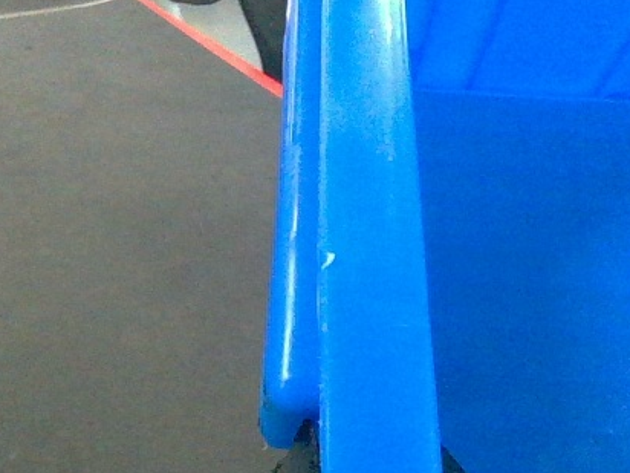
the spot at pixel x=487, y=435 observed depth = 236 mm
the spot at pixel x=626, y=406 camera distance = 243 mm
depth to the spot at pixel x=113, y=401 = 417 mm
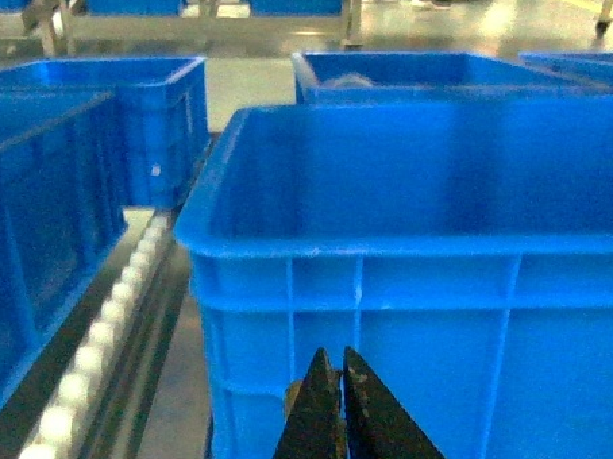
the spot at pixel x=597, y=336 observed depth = 244 mm
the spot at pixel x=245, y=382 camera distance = 260 mm
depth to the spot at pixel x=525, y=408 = 262 mm
